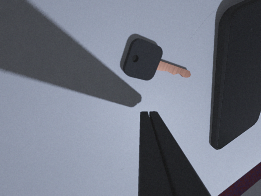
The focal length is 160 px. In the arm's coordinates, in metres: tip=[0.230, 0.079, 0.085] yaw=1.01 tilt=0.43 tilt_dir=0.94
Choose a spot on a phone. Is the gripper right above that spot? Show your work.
Phone: pixel (237, 73)
Going straight down, the gripper lands at: (142, 108)
Gap right in the image ≈ 0.081 m
Gap up in the image ≈ 0.014 m
Image right, in the arm's axes = (cos(yaw), sin(yaw)) = (cos(1.01), sin(1.01)) = (0.532, 0.847)
Image up, in the arm's axes = (-sin(yaw), cos(yaw)) = (-0.847, 0.532)
Move = gap right * image right + gap up * image up = 0.081 * (0.532, 0.847) + 0.014 * (-0.847, 0.532) = (0.031, 0.076) m
Goal = tip + move = (0.230, 0.079) + (0.031, 0.076) = (0.261, 0.155) m
Length of the move = sqrt(0.031^2 + 0.076^2) = 0.082 m
Lined up (within 0.02 m)? 0.082 >= 0.02, so no
